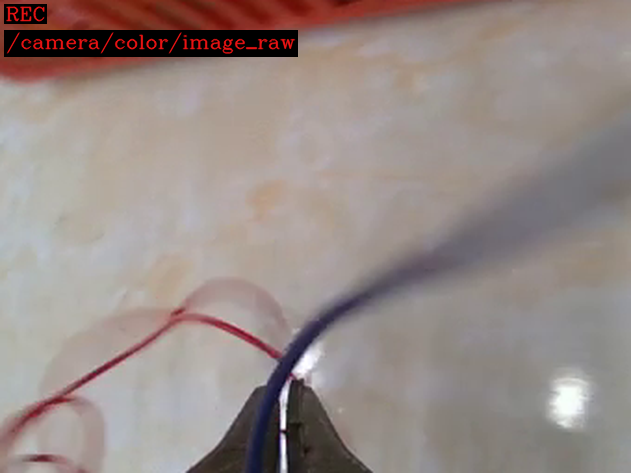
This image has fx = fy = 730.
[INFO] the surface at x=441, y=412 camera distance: 203 mm
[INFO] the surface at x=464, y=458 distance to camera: 196 mm
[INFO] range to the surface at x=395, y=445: 206 mm
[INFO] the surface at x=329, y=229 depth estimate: 233 mm
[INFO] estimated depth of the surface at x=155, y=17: 233 mm
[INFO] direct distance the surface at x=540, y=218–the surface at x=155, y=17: 132 mm
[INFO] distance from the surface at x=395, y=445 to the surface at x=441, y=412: 17 mm
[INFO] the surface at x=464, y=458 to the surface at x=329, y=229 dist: 82 mm
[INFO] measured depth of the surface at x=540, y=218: 202 mm
